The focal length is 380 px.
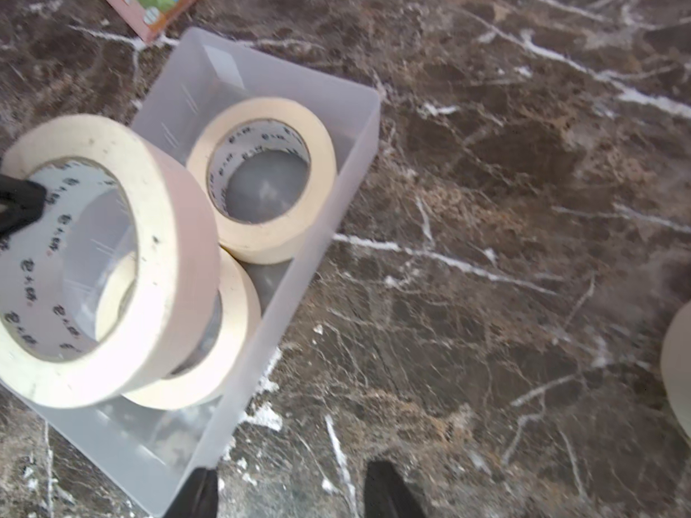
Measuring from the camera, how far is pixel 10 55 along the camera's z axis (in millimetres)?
372

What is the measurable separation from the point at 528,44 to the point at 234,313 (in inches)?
12.04

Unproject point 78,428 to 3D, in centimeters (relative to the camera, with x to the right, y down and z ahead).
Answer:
(-18.7, 11.1, 23.1)

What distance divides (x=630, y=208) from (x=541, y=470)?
176 mm

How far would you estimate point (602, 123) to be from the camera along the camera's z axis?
31.5 cm

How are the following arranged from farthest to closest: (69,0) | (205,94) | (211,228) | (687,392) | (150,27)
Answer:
(69,0) > (150,27) > (205,94) > (687,392) > (211,228)

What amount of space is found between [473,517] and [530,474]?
4.3 cm

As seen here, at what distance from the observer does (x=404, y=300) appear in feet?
0.935

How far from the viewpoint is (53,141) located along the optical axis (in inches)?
5.57

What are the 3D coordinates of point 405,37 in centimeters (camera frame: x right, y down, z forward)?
(4.8, -17.8, 34.7)

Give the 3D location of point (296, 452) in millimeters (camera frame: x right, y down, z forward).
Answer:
(-35, 128, 259)

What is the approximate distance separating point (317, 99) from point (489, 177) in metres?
0.141

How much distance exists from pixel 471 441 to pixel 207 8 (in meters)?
0.426

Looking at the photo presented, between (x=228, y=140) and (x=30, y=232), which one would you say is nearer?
(x=30, y=232)

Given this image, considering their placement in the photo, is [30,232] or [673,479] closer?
[30,232]

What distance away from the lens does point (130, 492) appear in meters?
0.201

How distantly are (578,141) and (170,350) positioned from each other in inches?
12.36

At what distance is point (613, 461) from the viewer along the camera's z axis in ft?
0.837

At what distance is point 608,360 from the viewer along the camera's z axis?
271mm

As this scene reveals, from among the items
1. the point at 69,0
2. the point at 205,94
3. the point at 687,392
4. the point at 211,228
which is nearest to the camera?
the point at 211,228

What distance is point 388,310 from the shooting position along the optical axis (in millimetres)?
284

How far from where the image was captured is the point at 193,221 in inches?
5.62

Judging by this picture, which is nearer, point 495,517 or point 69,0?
point 495,517
